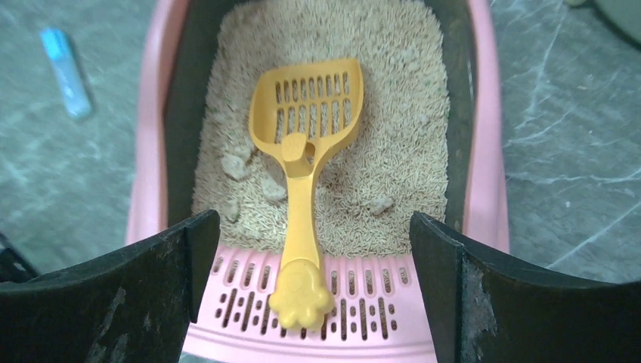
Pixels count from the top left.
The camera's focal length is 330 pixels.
How far away from the viewer does the spot at pixel (236, 205) sit? Answer: 11.7 inches
Which is at less depth: the spot at pixel (306, 92) or the spot at pixel (335, 332)? Answer: the spot at pixel (335, 332)
Which is the closer of the two, the spot at pixel (18, 124) or the spot at pixel (452, 44)? Answer: the spot at pixel (452, 44)
Camera distance of the spot at pixel (348, 228)? Answer: 11.6 inches
Let me know the depth of the spot at pixel (514, 221). Answer: 11.5 inches
